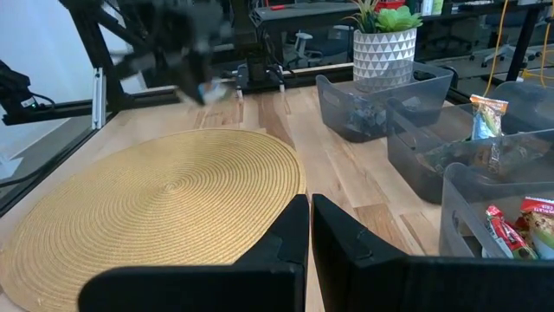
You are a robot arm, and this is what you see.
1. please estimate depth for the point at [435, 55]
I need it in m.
It's roughly 3.670 m from the lens.
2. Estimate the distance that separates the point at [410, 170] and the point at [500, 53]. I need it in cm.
Looks like 407.5 cm.
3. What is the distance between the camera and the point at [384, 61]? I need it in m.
Its depth is about 0.582 m.
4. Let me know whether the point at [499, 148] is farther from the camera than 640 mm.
No.
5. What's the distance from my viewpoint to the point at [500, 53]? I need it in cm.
Roughly 330.3 cm from the viewpoint.
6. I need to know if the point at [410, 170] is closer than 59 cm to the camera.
Yes.
